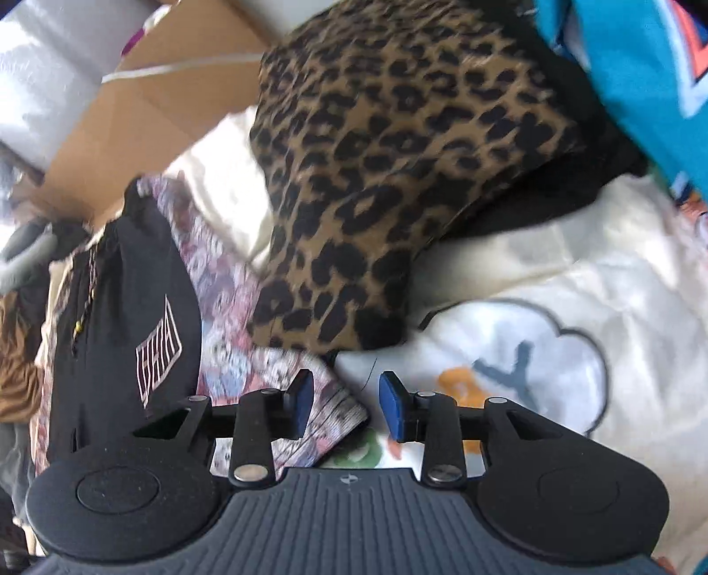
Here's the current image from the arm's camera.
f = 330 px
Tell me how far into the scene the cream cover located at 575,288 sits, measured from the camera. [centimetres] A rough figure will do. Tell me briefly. Around 14 centimetres.
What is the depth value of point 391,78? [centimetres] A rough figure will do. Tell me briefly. Around 17 centimetres.
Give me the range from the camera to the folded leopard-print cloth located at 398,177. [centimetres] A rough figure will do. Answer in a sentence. I'd say 15 centimetres.
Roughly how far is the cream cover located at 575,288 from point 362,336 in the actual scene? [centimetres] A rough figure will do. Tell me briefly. About 12 centimetres, straight-line.
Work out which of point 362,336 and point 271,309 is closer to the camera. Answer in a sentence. Pretty sure it's point 362,336.
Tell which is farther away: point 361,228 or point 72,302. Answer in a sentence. Point 72,302 sits farther back.
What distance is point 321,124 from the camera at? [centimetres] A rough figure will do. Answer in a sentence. The camera is 18 centimetres from point 321,124.
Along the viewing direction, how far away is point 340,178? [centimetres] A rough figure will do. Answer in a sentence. I'd say 17 centimetres.
